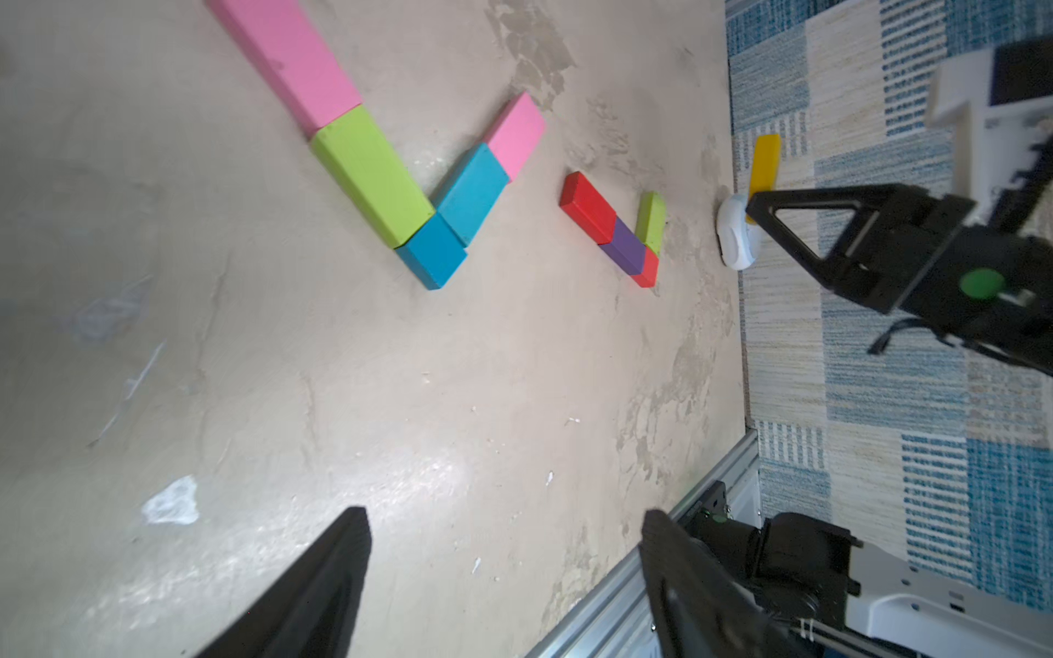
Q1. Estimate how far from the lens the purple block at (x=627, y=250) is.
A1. 344 millimeters

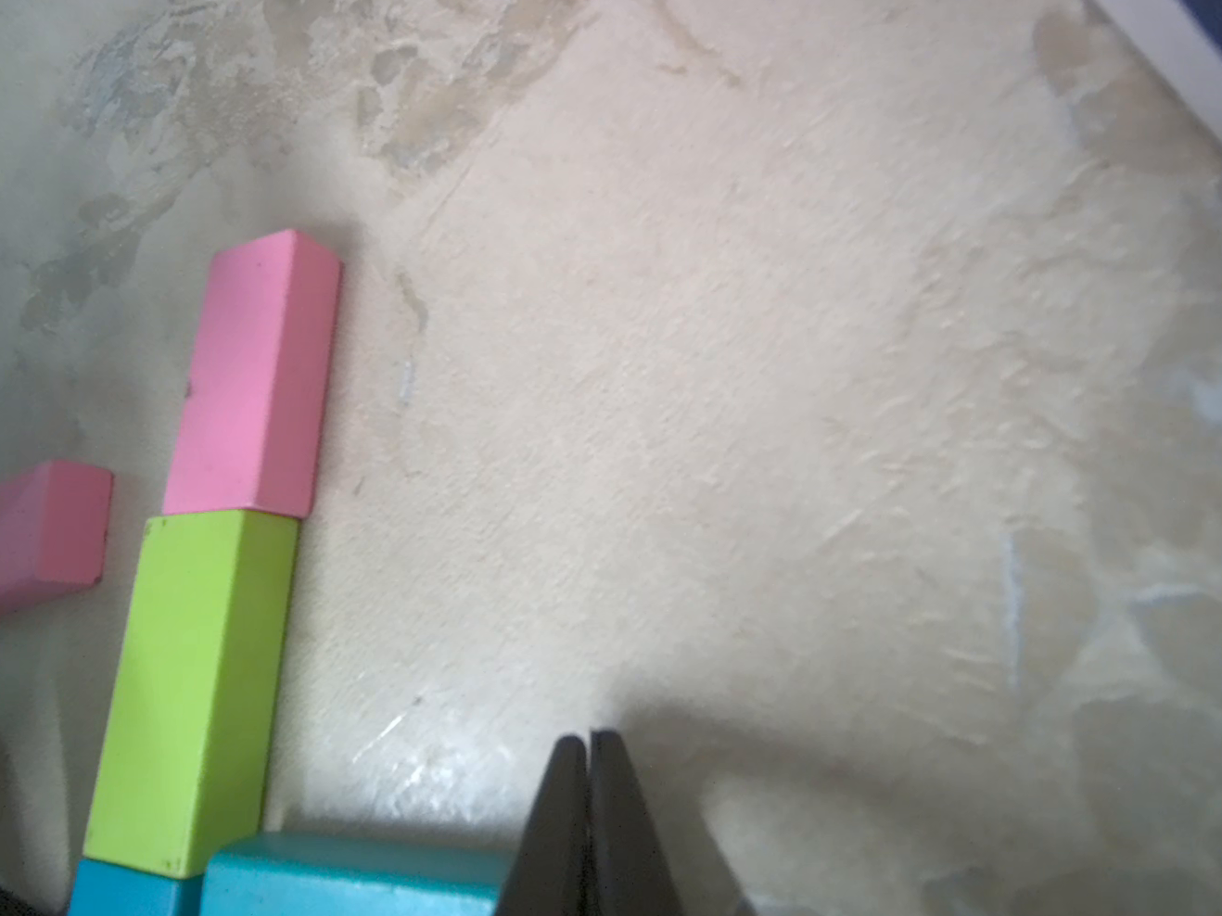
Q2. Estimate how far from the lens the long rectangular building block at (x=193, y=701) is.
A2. 118 millimeters

